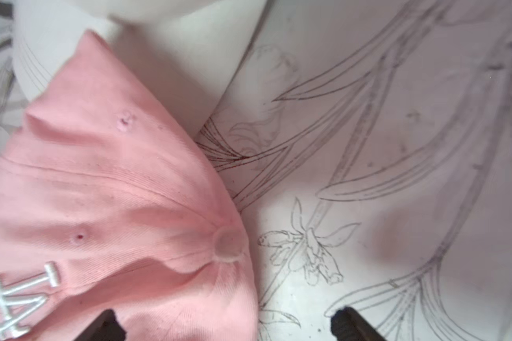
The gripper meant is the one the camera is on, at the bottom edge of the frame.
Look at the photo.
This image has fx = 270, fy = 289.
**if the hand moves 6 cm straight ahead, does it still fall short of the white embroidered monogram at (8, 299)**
no

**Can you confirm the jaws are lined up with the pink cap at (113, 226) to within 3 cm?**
no

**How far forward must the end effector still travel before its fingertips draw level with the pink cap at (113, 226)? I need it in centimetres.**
3.5 cm

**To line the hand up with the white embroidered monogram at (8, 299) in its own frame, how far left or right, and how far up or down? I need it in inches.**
left by 4.5 in / down by 1.1 in

